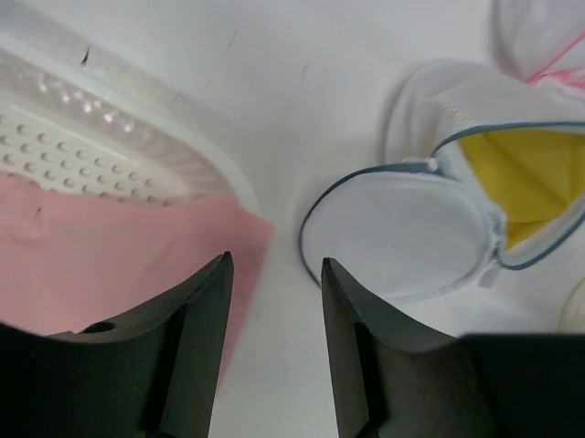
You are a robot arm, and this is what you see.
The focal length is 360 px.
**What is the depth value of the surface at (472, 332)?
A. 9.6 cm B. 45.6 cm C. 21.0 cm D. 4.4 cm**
B. 45.6 cm

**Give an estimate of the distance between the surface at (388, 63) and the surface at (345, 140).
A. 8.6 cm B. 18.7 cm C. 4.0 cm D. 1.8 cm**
A. 8.6 cm

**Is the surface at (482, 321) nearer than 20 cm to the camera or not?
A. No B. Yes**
A. No

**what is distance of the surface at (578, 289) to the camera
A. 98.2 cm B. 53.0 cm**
B. 53.0 cm

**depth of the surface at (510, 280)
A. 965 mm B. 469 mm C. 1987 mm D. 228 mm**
B. 469 mm

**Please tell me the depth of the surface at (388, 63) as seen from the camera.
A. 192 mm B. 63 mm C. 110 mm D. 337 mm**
D. 337 mm

